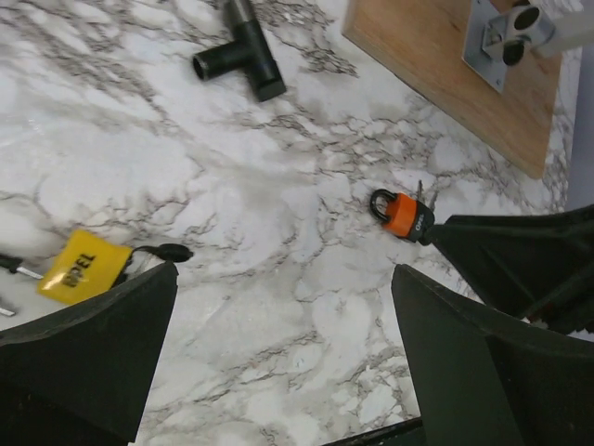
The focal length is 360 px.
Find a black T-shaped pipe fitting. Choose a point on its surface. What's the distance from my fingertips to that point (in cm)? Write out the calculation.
Where the fingertips would meet: at (283, 273), depth ≈ 14.9 cm
Black T-shaped pipe fitting: at (248, 53), depth ≈ 27.7 cm
Ahead = object depth - fingertip depth = 27.7 - 14.9 = 12.8 cm
Right of the fingertips ≈ -3.3 cm
Down from the fingertips ≈ -15.2 cm
Distance = √(ahead² + right² + down²) = √(12.8² + (-3.3)² + (-15.2)²) = 20.1 cm
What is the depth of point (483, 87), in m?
0.48
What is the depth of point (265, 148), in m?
0.31
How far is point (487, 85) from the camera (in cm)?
48.3
